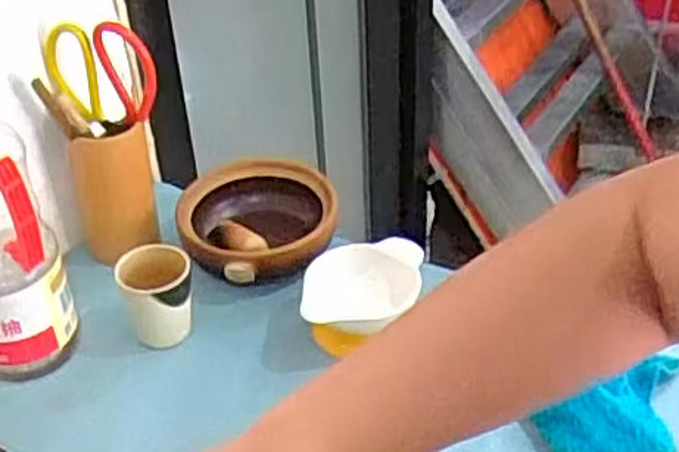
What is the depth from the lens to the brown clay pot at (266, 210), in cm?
92.1
